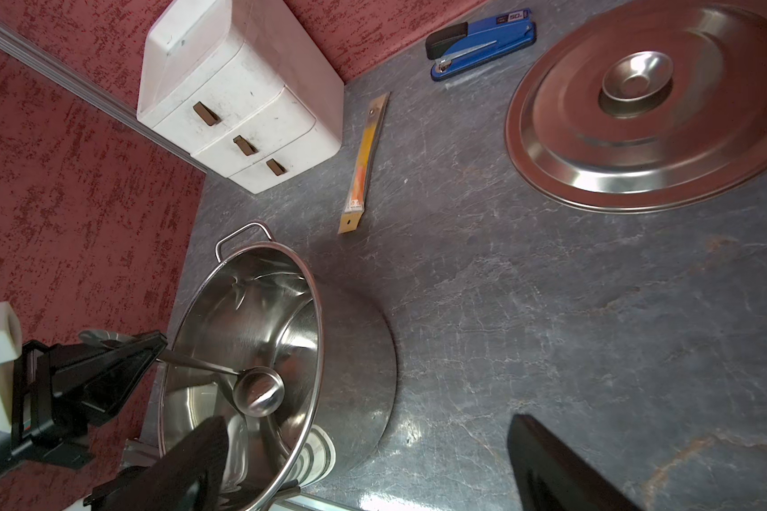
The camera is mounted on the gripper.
Up or down in image to aim the jaws at the lid at pixel (x=682, y=153): Up.
claw tip to the spoon at pixel (x=259, y=391) distance: 386 mm.
side shift to align with the lid at pixel (x=682, y=153): 309 mm to the right.
the lid at pixel (x=682, y=153) depth along approach from the jaw tips: 246 mm.
